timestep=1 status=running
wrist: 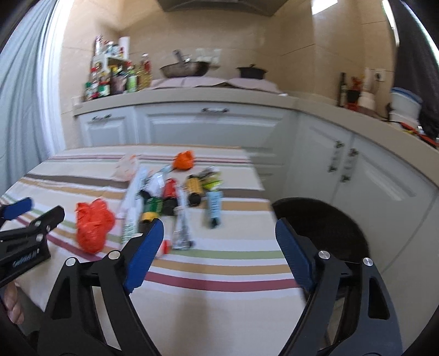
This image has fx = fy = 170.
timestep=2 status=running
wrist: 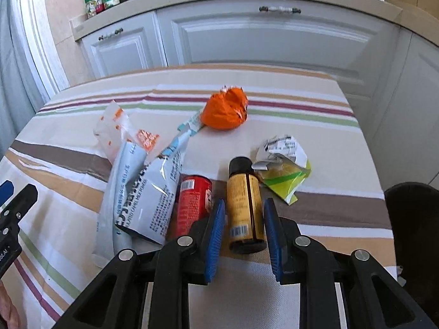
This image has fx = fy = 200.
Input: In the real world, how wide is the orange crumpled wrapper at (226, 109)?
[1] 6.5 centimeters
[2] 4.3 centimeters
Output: [2]
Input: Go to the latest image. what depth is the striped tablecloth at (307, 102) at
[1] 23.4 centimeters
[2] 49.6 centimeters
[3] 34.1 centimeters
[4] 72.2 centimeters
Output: [1]
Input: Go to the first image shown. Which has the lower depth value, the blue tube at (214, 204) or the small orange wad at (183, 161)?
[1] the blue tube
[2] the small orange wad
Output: [1]
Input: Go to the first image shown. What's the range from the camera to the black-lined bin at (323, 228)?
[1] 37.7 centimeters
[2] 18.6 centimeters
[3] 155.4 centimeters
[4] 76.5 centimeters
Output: [1]
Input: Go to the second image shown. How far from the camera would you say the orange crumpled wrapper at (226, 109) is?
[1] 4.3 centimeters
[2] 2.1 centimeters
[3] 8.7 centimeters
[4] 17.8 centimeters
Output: [4]
